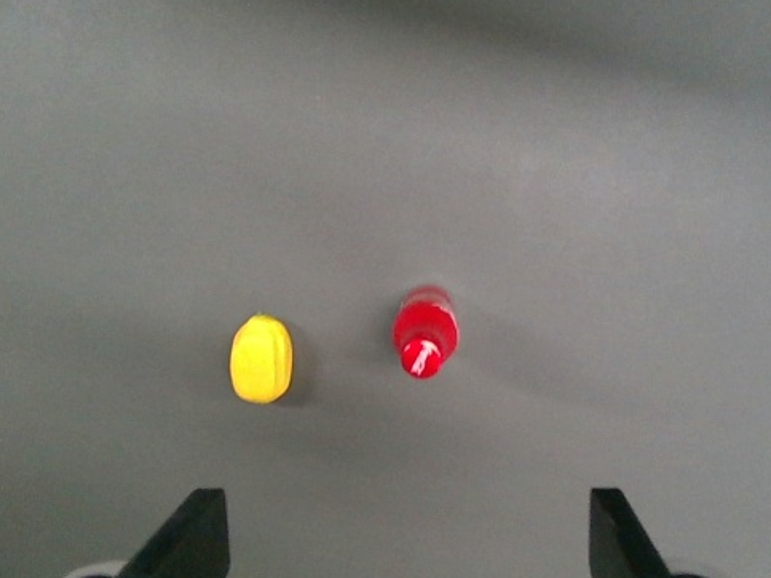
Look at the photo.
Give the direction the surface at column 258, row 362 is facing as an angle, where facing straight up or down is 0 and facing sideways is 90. 4°
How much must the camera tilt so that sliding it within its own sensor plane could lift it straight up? 81°
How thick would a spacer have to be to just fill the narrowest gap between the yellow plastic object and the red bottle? 11 cm
